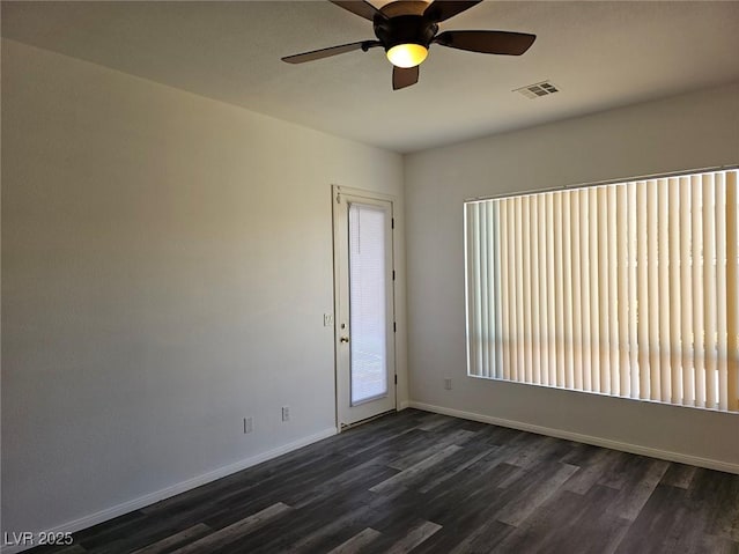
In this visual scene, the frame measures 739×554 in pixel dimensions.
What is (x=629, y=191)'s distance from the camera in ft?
13.0

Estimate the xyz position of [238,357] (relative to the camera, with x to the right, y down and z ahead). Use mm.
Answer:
(-1070, 664, 3818)

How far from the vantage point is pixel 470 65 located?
312 cm

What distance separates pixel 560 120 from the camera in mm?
4322

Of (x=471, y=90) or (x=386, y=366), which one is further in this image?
(x=386, y=366)

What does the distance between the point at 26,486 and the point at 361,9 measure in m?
3.14

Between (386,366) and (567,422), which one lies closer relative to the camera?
(567,422)

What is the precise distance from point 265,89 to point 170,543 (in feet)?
10.1

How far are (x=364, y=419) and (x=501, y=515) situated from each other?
2.14 m

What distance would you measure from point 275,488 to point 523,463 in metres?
2.00

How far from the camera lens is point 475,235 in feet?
16.3

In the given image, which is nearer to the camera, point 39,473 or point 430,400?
point 39,473

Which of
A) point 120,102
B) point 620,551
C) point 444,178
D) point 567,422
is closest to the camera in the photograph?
point 620,551

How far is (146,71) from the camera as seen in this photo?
3.12 metres

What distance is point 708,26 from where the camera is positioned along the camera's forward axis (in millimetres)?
2642

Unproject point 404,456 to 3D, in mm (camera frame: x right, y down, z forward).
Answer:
(301, 1556, 4042)

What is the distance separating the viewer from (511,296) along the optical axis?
4721mm

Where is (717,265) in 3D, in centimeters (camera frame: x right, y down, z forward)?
(266, -9, 356)

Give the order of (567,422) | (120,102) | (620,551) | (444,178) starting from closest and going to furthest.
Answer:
(620,551) < (120,102) < (567,422) < (444,178)

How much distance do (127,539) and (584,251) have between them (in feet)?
13.5

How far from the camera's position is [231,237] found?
378cm

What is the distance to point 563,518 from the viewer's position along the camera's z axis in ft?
9.71

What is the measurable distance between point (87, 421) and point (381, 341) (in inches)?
116
